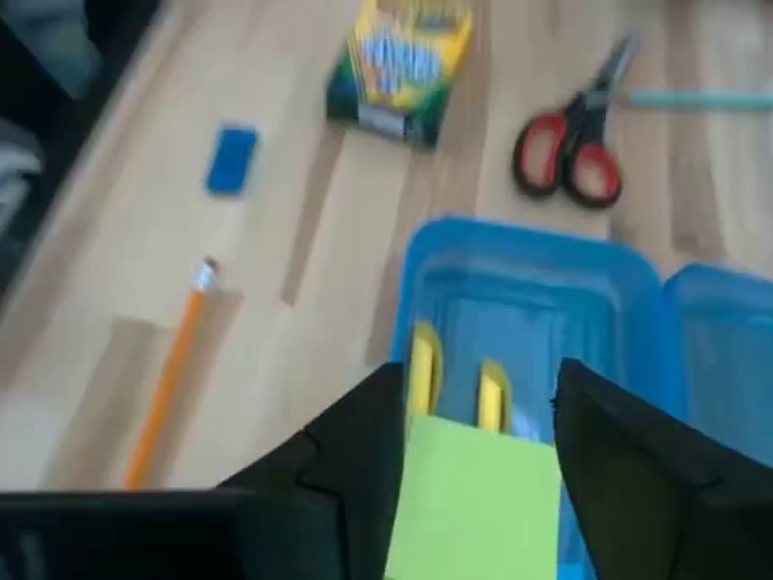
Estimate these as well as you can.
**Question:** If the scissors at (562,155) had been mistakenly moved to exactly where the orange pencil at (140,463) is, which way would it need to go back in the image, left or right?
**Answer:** right

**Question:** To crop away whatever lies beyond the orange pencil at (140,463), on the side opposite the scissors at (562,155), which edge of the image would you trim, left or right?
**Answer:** left

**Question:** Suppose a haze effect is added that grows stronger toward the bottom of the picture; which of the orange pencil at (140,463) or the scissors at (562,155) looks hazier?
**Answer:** the orange pencil

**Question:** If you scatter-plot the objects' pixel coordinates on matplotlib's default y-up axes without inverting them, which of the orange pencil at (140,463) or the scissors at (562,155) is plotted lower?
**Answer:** the scissors

